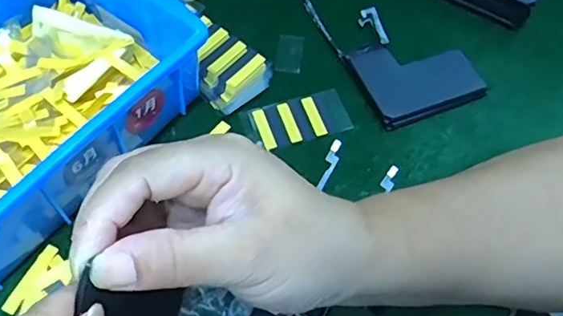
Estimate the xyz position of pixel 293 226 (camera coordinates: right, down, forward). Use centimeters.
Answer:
(0.4, 2.5, 19.2)

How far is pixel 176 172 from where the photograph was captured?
19.0 centimetres

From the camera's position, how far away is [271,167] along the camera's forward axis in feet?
0.679

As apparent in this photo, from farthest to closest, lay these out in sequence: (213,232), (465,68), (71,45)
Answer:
1. (465,68)
2. (71,45)
3. (213,232)

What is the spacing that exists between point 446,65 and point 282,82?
4.34 inches

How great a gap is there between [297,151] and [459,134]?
4.17 inches

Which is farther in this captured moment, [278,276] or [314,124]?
[314,124]

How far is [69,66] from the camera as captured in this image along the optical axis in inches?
12.42

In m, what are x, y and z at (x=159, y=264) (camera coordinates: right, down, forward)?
(-0.042, 0.037, 0.180)

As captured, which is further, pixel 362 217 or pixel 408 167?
pixel 408 167

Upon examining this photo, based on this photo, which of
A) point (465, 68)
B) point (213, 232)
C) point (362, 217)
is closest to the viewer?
point (213, 232)

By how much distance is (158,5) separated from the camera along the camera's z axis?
0.971 feet

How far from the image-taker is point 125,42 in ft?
1.060

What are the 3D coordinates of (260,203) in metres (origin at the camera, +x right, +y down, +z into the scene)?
(-0.008, 0.017, 0.196)

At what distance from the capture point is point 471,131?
34.5 cm

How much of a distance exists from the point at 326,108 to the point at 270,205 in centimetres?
15.9

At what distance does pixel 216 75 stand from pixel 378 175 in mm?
121

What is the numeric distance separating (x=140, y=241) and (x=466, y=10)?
319 mm

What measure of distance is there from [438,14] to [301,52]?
112 mm

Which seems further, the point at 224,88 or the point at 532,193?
the point at 224,88

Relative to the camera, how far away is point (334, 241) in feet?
0.667

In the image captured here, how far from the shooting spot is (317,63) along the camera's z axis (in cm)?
36.3

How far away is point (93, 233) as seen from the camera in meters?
0.178
